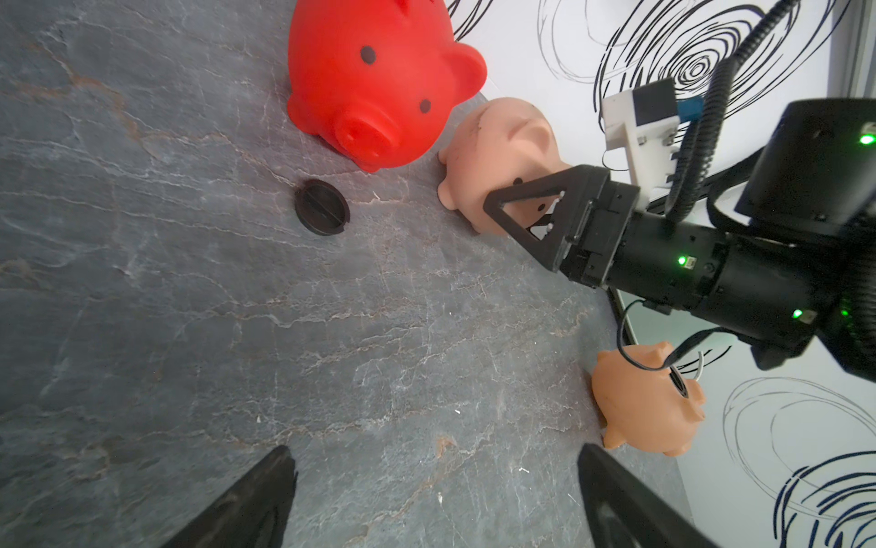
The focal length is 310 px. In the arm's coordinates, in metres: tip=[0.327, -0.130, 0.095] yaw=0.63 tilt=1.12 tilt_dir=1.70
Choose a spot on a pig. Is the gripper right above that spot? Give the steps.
Pig: pixel (381, 73)
Where the gripper would land: (307, 444)
Offset right in the image ≈ -0.026 m, after correcting for the viewing angle (in raw pixels, the point is right of the landing spot)
Offset up in the image ≈ 0.158 m
Image right, in the arm's axes = (cos(yaw), sin(yaw)) = (cos(0.63), sin(0.63)) = (0.808, 0.589)
Image up, in the arm's axes = (-sin(yaw), cos(yaw)) = (-0.589, 0.808)
Move = offset right × image right + offset up × image up = -0.026 × (0.808, 0.589) + 0.158 × (-0.589, 0.808) = (-0.114, 0.112) m
Goal = tip + move = (0.327, -0.130) + (-0.114, 0.112) = (0.213, -0.018) m
Distance to move = √((-0.114)² + 0.112²) = 0.160 m
Lined up (within 0.02 m)? 0.160 ≥ 0.02, so no
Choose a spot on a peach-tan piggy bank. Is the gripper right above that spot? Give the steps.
Peach-tan piggy bank: pixel (500, 149)
Where the gripper would land: (307, 444)
Offset right in the image ≈ 0.089 m
Offset up in the image ≈ 0.196 m
Image right, in the arm's axes = (cos(yaw), sin(yaw)) = (cos(0.63), sin(0.63)) = (0.808, 0.589)
Image up, in the arm's axes = (-sin(yaw), cos(yaw)) = (-0.589, 0.808)
Move = offset right × image right + offset up × image up = 0.089 × (0.808, 0.589) + 0.196 × (-0.589, 0.808) = (-0.044, 0.211) m
Goal = tip + move = (0.327, -0.130) + (-0.044, 0.211) = (0.283, 0.081) m
Distance to move = √((-0.044)² + 0.211²) = 0.216 m
Lined up (within 0.02 m)? 0.216 ≥ 0.02, so no
